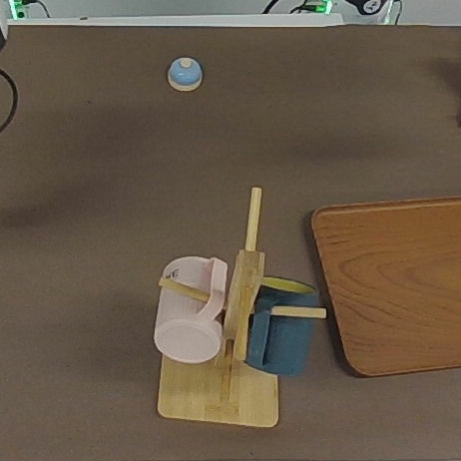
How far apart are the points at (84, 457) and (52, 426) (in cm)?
5.8
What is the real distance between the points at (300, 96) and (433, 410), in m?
0.561
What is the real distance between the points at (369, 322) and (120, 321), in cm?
36.0
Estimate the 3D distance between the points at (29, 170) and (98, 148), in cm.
12.3
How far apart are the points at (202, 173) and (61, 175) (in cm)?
23.8
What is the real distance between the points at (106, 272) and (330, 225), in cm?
36.1
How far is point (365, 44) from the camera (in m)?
1.215
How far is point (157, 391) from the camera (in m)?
0.833
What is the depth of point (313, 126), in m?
1.105
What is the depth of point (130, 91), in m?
1.142
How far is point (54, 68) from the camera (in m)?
1.174
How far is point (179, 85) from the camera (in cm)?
114.4
